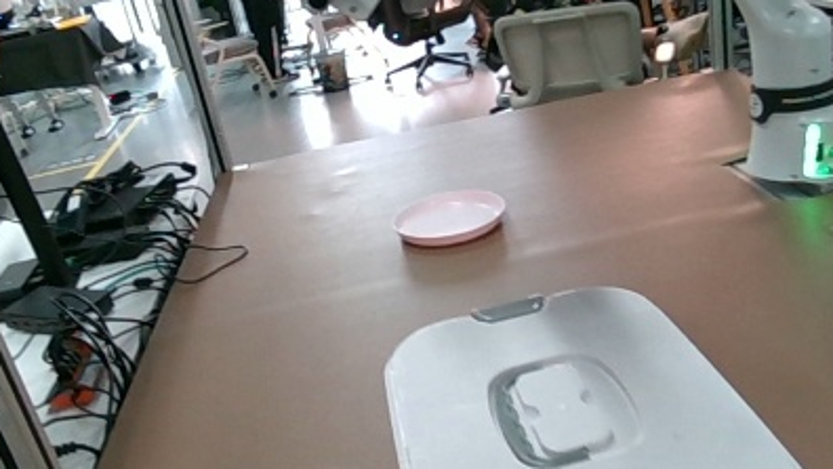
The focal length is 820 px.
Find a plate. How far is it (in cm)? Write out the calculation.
Pixel: (459, 215)
Opposite edges: (394, 223), (501, 213)
Span in pixels = sqrt((501 - 394)^2 + (223 - 213)^2) = 107 px
Actual span ≈ 17.3 cm
Depth = focal length * actual span / span in pixels = 820 * 17.3 / 107 = 132.6 cm
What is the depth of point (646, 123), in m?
1.614
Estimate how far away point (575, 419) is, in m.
0.561
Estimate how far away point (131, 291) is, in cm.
130.5
